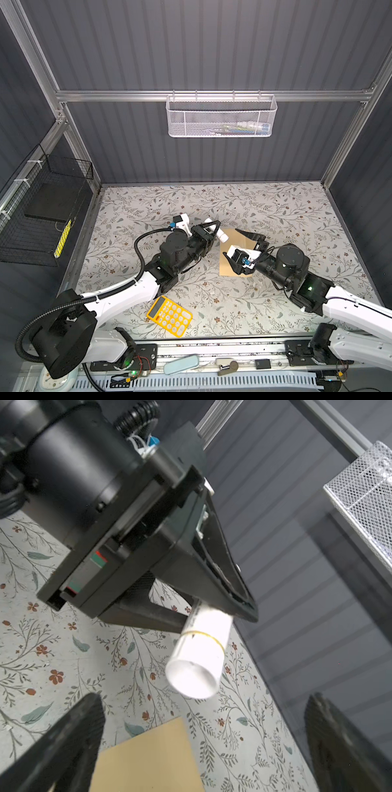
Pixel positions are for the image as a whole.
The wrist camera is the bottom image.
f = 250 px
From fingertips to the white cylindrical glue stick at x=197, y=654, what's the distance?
About 0.8 in straight-line.

